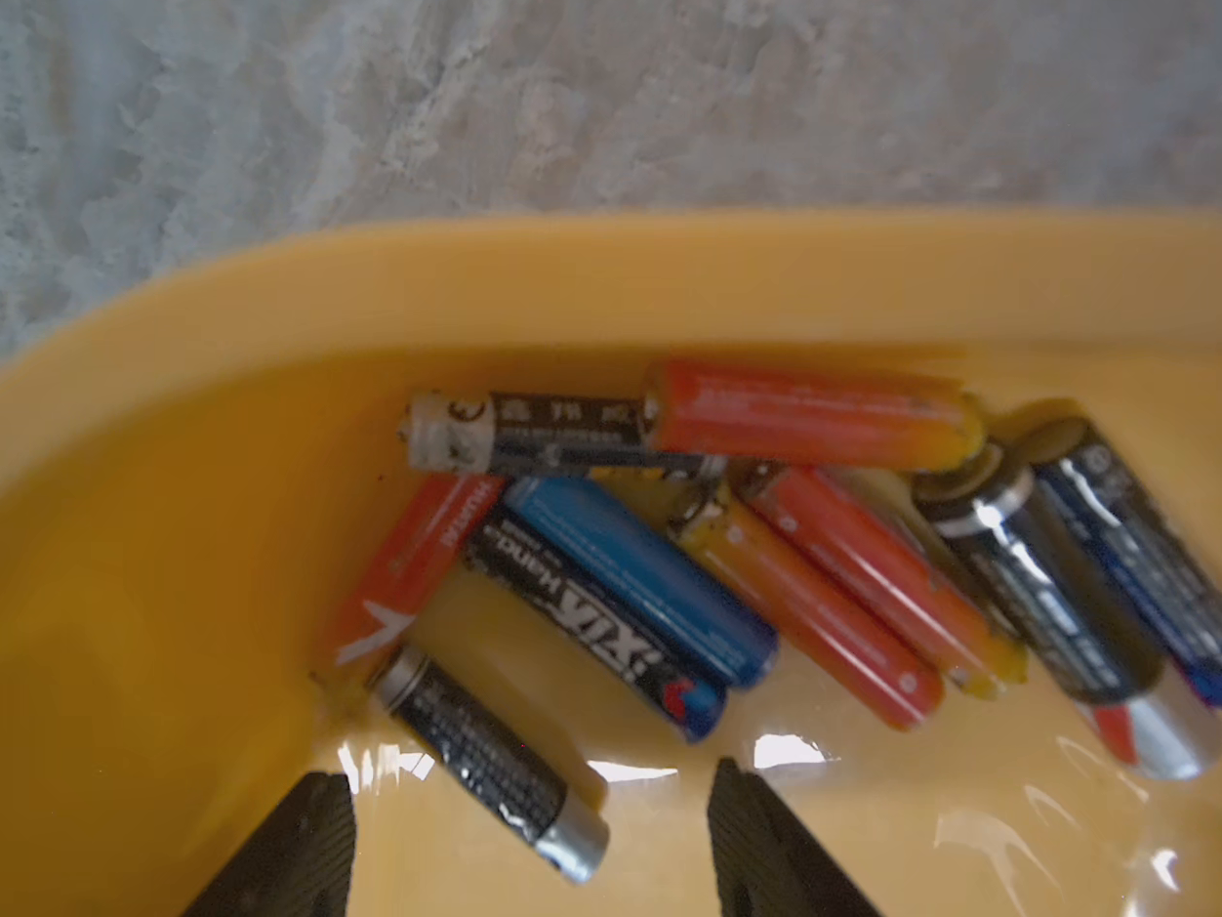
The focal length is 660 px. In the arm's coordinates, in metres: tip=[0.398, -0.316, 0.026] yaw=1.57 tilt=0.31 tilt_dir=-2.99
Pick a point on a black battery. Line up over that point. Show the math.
Black battery: at (485, 752)
Spot straight below the gripper: (541, 761)
Offset right in the image ≈ -0.009 m
Offset up in the image ≈ 0.002 m
Image right, in the arm's axes = (cos(yaw), sin(yaw)) = (cos(1.57), sin(1.57)) = (0.001, 1.000)
Image up, in the arm's axes = (-sin(yaw), cos(yaw)) = (-1.000, 0.001)
Move = offset right × image right + offset up × image up = -0.009 × (0.001, 1.000) + 0.002 × (-1.000, 0.001) = (-0.002, -0.009) m
Goal = tip + move = (0.398, -0.316) + (-0.002, -0.009) = (0.396, -0.325) m
Distance to move = √((-0.002)² + (-0.009)²) = 0.009 m
Lined up before the move (within 0.02 m)? 0.009 < 0.02, so yes
